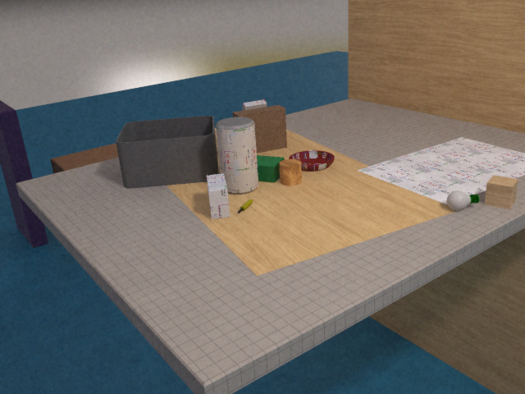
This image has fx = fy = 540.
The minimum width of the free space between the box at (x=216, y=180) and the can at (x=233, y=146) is 2.1 centimeters.
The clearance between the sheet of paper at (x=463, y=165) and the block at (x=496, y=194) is 1.9 centimeters.
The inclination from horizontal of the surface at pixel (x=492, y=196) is 90 degrees.
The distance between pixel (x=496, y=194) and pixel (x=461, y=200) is 6.1 centimeters.
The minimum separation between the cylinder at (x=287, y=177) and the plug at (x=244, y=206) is 9.0 centimeters.
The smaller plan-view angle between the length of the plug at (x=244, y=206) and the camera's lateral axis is 65 degrees.
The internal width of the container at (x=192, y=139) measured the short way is 14.3 centimeters.
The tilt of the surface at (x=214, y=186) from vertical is 89 degrees.
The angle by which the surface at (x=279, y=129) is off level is 90 degrees.
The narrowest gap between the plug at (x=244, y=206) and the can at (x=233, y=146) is 3.7 centimeters.
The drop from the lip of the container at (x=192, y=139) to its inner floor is 8.5 centimeters.
